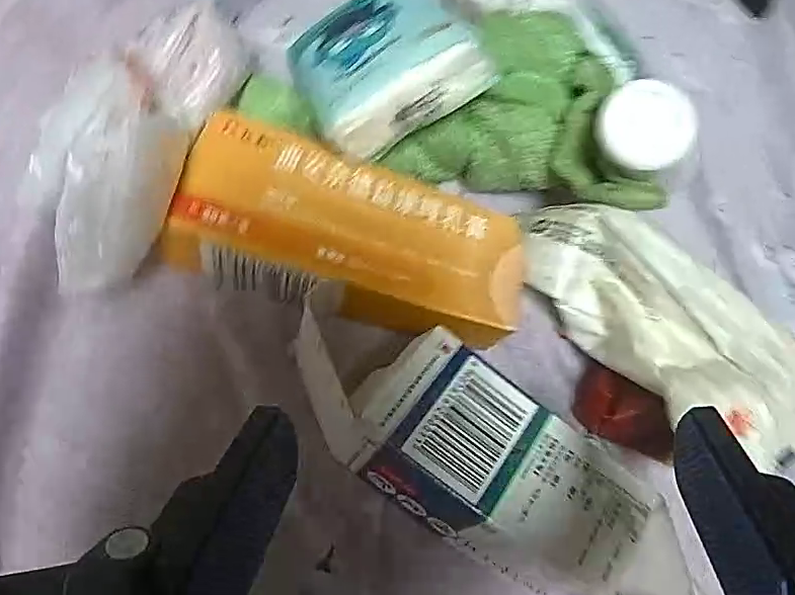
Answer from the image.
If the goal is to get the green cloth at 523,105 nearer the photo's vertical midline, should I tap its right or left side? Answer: right
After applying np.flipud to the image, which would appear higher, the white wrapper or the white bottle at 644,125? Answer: the white wrapper
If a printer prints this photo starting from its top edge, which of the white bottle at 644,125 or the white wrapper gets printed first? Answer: the white bottle
